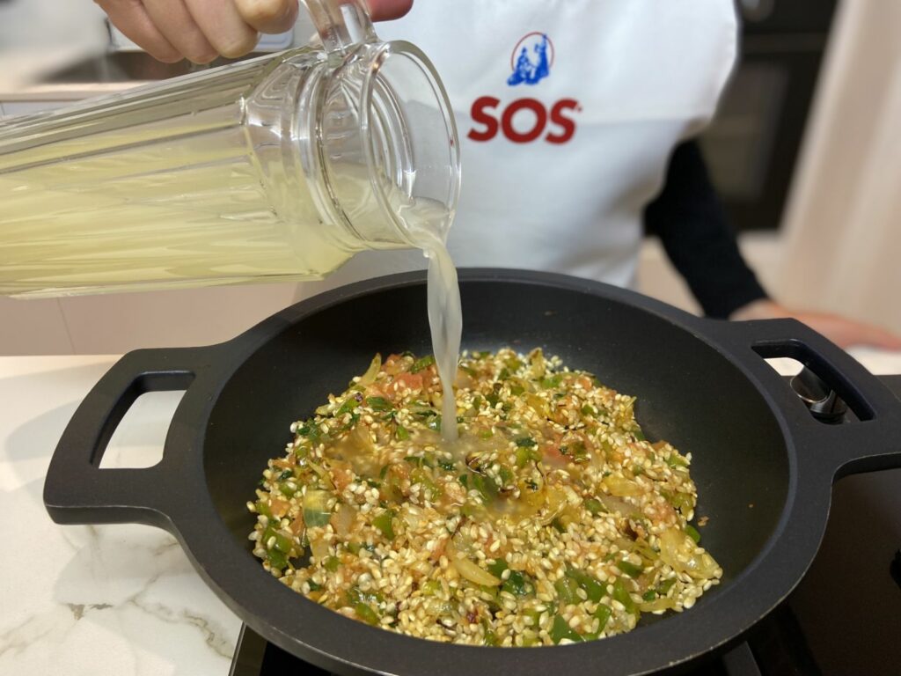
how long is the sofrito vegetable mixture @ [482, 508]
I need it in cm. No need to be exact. 21cm
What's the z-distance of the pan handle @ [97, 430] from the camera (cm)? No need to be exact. 46cm
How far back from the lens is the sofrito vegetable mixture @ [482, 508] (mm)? 513mm
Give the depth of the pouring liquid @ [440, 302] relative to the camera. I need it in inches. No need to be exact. 21in
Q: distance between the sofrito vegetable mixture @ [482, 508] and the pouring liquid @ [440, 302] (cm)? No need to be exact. 10cm
